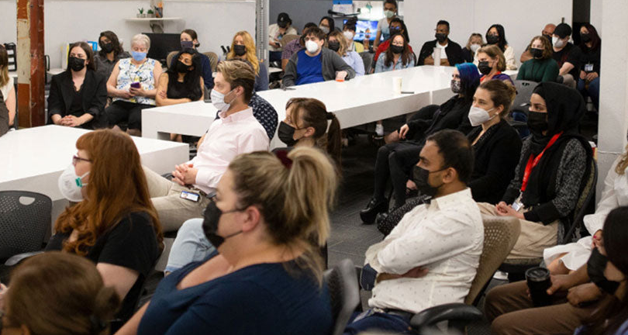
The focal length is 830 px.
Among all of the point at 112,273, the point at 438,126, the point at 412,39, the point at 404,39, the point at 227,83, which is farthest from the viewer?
the point at 412,39

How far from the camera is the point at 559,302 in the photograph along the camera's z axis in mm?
3283

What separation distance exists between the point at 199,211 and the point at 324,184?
85.5 inches

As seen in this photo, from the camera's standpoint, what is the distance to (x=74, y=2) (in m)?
11.9

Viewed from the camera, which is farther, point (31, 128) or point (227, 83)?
point (31, 128)

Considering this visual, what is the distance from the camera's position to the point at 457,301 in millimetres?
3062

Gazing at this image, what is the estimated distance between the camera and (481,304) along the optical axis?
14.2ft

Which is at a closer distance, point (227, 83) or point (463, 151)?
point (463, 151)

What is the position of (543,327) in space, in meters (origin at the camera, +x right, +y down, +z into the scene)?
(0.83, 0.58, 3.02)

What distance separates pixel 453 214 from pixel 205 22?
10.00 meters

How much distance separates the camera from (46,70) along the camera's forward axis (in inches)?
430

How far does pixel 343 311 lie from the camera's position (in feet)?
7.23

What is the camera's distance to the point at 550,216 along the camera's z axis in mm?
4027

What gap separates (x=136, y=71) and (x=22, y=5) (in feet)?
4.87

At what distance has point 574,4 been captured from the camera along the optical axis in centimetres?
1267

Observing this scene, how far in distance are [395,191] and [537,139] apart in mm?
1569

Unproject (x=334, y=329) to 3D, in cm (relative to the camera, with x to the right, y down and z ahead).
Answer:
(5, 42, 216)

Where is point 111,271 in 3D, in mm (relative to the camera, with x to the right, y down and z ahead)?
(-694, 357, 2829)

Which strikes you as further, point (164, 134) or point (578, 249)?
point (164, 134)

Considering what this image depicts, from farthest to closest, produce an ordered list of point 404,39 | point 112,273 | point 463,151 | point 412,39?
point 412,39 → point 404,39 → point 463,151 → point 112,273

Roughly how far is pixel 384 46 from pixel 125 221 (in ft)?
24.1

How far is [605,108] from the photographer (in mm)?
4943

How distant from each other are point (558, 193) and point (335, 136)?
139 centimetres
